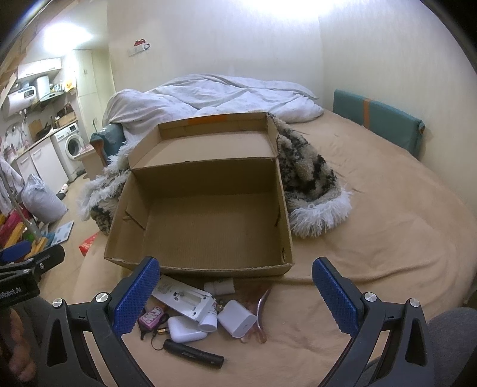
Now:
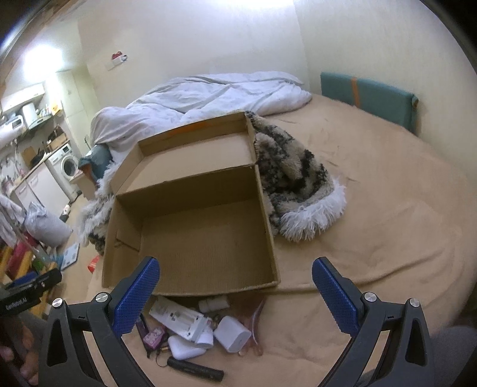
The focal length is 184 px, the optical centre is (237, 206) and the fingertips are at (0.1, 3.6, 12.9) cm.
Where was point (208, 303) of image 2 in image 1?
[215, 285]
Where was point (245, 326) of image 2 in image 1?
[250, 311]
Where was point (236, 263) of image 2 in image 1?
[245, 249]
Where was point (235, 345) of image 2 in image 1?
[240, 330]
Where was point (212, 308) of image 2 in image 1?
[218, 291]
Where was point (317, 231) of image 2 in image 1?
[323, 228]
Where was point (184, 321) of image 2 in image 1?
[189, 301]
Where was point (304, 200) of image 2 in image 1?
[313, 200]
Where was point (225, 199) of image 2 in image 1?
[240, 189]
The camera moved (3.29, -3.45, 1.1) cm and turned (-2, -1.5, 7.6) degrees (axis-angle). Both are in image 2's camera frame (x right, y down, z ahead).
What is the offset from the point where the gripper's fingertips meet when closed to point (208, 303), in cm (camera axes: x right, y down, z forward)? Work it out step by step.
In image 1: (215, 285)
Lens distortion: too large to triangulate
Depth ≈ 25.5 cm
Right of the camera ≈ -4.5 cm
Down from the camera ≈ 15.1 cm
From the fingertips = (right, down, depth) - fingertips = (-4.5, 15.1, 25.5) - (0.1, 3.6, 12.9) = (-4.6, 11.5, 12.6) cm
Would the fingertips close on that exact spot? no
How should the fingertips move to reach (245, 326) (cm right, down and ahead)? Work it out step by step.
In image 1: (250, 311)
Lens distortion: too large to triangulate
Depth ≈ 23.1 cm
Right of the camera ≈ 1.2 cm
Down from the camera ≈ 17.9 cm
From the fingertips = (right, down, depth) - fingertips = (1.2, 17.9, 23.1) - (0.1, 3.6, 12.9) = (1.1, 14.3, 10.2) cm
Would the fingertips close on that exact spot? no
